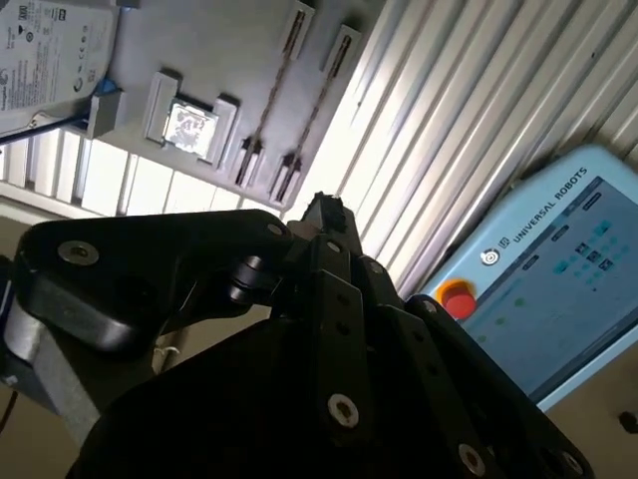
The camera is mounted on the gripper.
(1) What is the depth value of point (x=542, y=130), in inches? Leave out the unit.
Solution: 13.2
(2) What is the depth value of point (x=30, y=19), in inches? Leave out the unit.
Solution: 7.8
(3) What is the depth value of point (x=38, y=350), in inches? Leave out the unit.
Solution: 2.7
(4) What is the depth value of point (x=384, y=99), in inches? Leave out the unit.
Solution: 12.6
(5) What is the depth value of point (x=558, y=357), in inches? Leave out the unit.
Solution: 16.6
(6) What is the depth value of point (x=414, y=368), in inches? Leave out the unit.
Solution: 3.1
